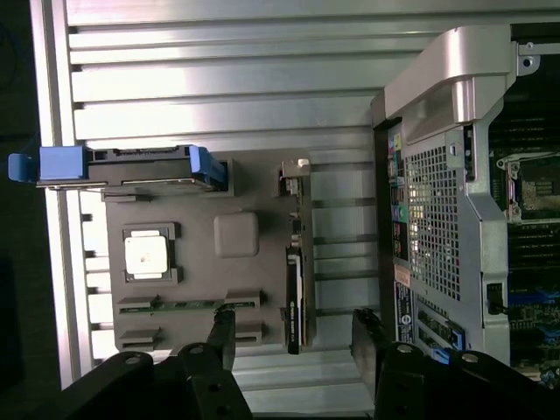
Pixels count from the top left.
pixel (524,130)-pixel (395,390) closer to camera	Pixel (395,390)
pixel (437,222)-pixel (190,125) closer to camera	Pixel (437,222)
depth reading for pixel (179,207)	364 mm
